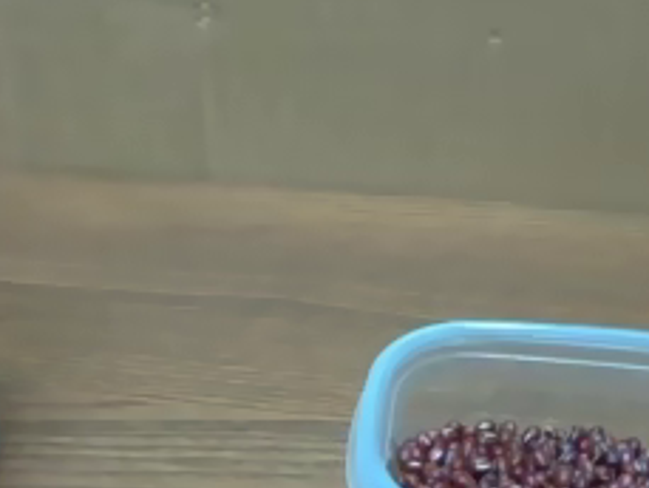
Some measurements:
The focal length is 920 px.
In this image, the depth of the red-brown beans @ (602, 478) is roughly 315 mm.
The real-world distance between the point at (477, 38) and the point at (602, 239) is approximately 150 mm.
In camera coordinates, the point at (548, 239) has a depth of 571 mm.
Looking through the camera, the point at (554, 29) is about 572 mm away.
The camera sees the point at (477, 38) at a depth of 581 mm.
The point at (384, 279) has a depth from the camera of 524 mm.
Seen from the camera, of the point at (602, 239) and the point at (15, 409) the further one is the point at (602, 239).
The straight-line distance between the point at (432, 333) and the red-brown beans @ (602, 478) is 78 mm.
